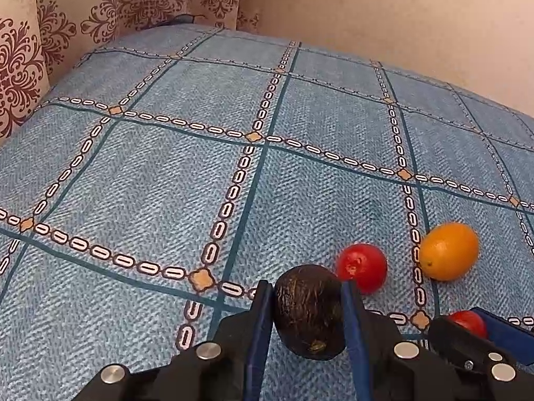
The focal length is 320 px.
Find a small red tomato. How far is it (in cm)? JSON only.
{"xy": [361, 264], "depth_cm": 16.6}
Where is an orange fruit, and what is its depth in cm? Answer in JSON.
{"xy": [451, 245], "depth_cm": 18.0}
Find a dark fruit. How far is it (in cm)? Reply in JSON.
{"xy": [309, 306], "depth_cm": 11.6}
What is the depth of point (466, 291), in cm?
19.3
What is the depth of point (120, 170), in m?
0.196
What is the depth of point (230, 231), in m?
0.180
